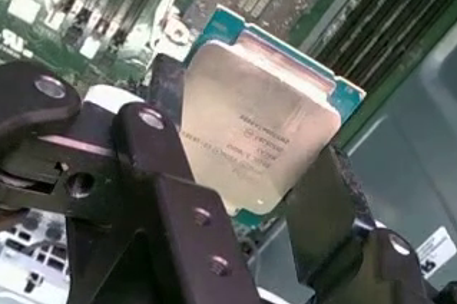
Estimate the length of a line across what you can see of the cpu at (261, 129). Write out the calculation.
Real size ≈ 4.1 cm
Edges: (182, 80), (311, 160)
Size in pixels = √((311 − 182)² + (160 − 80)²) = 152 px
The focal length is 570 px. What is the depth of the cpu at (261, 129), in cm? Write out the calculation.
Distance = focal length × real size ÷ size in pixels = 570 × 4.1 ÷ 152 = 15.4 cm
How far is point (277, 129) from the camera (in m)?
0.147
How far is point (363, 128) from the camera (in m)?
0.314
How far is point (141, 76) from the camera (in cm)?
30.4
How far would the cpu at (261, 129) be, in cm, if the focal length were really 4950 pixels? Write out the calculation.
Distance = focal length × real size ÷ size in pixels = 4950 × 4.1 ÷ 152 = 133.5 cm
